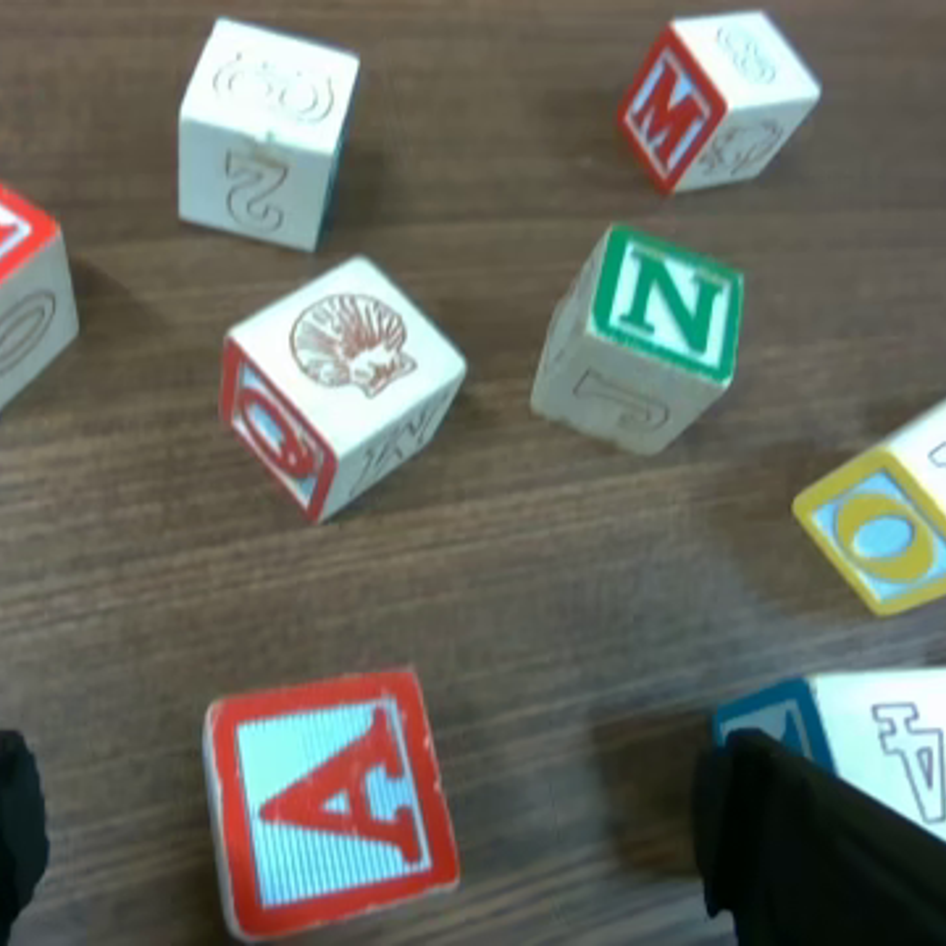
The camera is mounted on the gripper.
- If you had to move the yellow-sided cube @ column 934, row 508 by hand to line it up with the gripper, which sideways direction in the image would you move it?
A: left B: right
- A
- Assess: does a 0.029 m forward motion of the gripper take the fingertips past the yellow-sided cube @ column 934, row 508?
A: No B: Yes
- A
